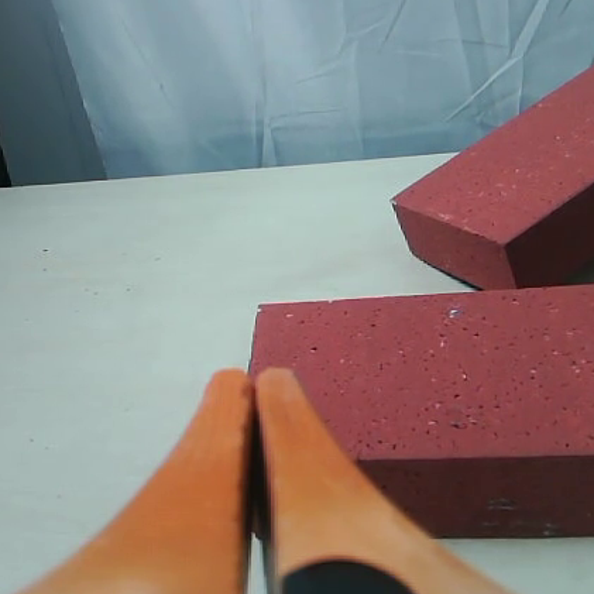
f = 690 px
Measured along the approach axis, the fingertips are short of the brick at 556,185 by 316mm.
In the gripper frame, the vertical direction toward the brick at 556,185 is down.
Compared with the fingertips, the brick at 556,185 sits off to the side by 190mm to the right.
